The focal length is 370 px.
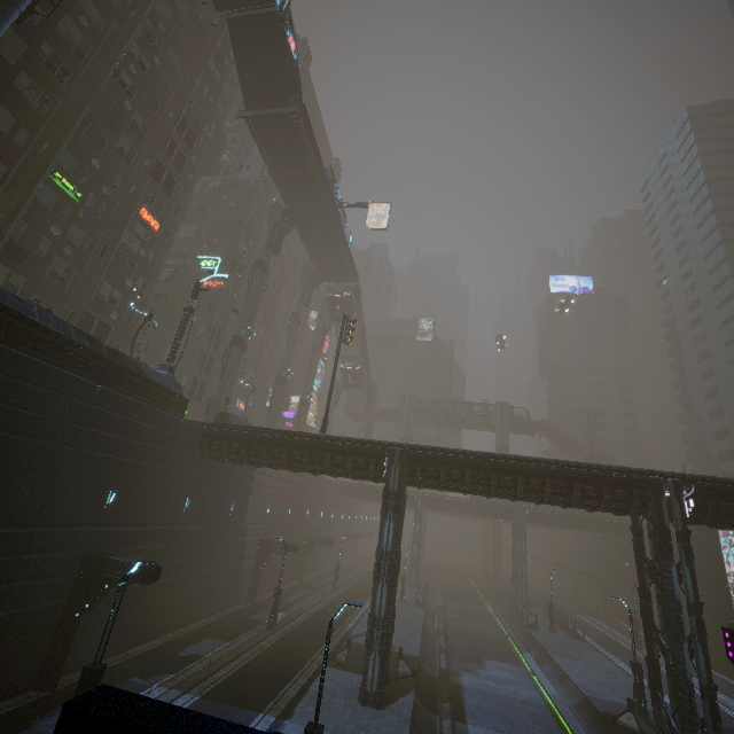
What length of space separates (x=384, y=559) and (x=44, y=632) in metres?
14.8

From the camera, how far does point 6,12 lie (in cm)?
1585

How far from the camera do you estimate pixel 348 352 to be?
61.9 meters

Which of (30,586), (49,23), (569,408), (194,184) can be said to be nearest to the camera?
(30,586)

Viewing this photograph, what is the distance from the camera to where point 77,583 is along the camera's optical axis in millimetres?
15766

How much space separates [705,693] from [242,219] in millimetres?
51909

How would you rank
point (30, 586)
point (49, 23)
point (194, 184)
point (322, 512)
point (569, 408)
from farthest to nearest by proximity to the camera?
point (569, 408), point (322, 512), point (194, 184), point (49, 23), point (30, 586)

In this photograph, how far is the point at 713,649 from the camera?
31891 millimetres

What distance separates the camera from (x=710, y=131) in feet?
202

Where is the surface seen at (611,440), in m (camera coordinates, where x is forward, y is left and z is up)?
(74.44, -49.66, -15.00)

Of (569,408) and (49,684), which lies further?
(569,408)

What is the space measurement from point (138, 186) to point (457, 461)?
32287mm

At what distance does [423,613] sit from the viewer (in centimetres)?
3625

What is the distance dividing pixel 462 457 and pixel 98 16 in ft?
132

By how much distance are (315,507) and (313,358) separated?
69.3 feet

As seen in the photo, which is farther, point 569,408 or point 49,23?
point 569,408

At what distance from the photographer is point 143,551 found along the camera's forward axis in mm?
19609

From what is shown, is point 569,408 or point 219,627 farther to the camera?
point 569,408

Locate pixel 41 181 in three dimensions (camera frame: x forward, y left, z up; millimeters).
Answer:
(22219, 19684, 11214)

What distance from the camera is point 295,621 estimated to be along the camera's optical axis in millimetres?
27875

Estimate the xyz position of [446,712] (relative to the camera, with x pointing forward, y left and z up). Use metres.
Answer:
(18.41, -4.00, -17.34)

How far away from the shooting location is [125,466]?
18.1 meters

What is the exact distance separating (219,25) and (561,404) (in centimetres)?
8230
